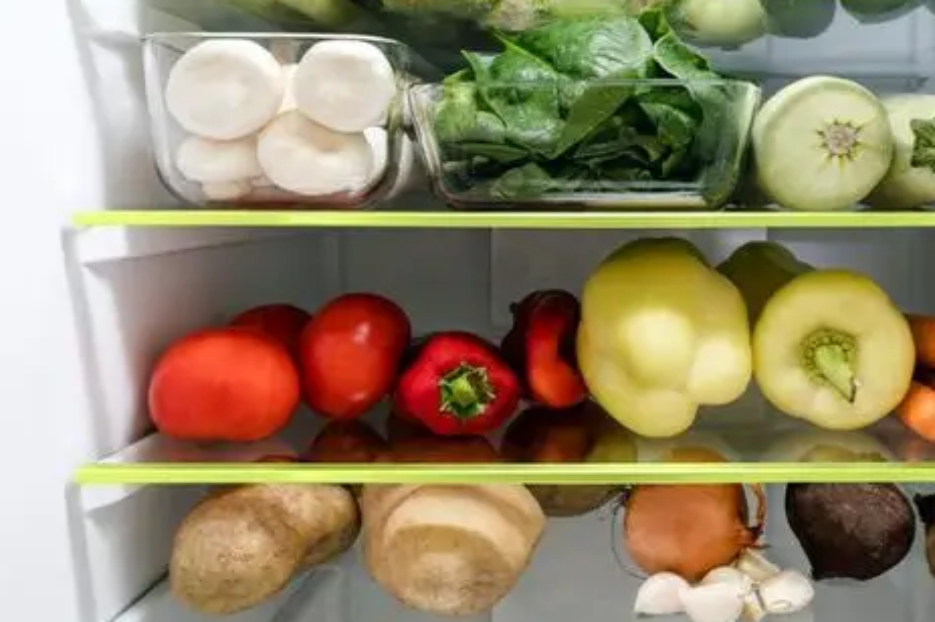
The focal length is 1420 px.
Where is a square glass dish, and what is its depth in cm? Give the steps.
Position in the image: (582, 142)
Opposite edges: (421, 142), (748, 142)
Size in pixels = 748 - 421 = 327 px
Actual size: about 15.3 cm
Depth = focal length * actual size / size in pixels = 1420 * 15.3 / 327 = 66.4 cm
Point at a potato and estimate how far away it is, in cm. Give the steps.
Position in the image: (257, 542)
Opposite edges: (168, 578), (354, 501)
Size in pixels = sqrt((354 - 168)^2 + (578 - 501)^2) = 201 px
Actual size: about 9.4 cm
Depth = focal length * actual size / size in pixels = 1420 * 9.4 / 201 = 66.4 cm
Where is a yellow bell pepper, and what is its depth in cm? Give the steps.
Position in the image: (661, 336)
Opposite edges: (647, 239), (675, 435)
Size in pixels = sqrt((675 - 647)^2 + (435 - 239)^2) = 198 px
Actual size: about 9.7 cm
Depth = focal length * actual size / size in pixels = 1420 * 9.7 / 198 = 69.6 cm
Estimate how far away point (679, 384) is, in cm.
68.5
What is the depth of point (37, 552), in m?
0.619
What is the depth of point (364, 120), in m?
0.652
